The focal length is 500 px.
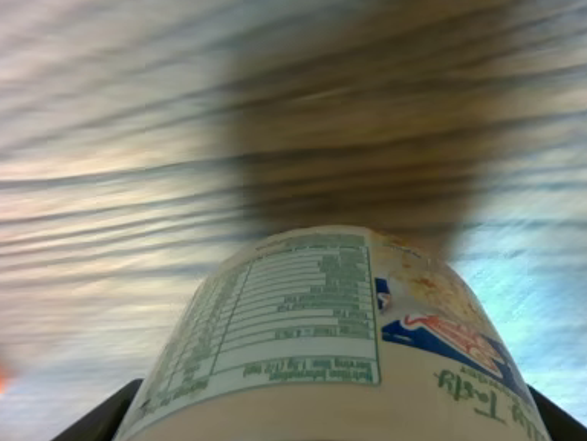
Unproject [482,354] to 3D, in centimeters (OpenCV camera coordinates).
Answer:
(2.8, 2.0, 7.1)

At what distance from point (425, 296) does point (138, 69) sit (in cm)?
8.3

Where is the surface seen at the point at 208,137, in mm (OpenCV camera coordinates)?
(-20, -20, 121)

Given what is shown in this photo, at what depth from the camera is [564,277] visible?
4.67 inches

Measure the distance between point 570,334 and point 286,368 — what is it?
0.326 ft

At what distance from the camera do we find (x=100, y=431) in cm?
7.4

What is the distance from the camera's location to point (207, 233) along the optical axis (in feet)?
0.447

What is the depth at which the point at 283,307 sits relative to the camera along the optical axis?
0.241ft

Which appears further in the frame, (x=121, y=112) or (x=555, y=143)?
(x=121, y=112)

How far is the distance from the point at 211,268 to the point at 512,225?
8.1cm

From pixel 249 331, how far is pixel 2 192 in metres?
0.107

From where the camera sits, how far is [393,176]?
0.116 m

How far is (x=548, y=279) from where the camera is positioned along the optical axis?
12.0 cm

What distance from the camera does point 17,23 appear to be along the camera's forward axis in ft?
0.388

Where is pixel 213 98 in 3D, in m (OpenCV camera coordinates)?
(-0.018, -0.028, 0.116)

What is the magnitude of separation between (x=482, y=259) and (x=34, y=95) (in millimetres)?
118

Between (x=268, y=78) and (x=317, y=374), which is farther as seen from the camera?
(x=268, y=78)

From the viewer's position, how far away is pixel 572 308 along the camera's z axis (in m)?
0.122

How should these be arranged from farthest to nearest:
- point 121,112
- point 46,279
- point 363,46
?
point 46,279, point 121,112, point 363,46

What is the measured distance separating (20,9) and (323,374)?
10.8 cm

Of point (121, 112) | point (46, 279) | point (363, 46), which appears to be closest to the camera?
point (363, 46)

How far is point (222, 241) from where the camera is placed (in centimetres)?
13.6

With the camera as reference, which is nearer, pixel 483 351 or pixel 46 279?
pixel 483 351
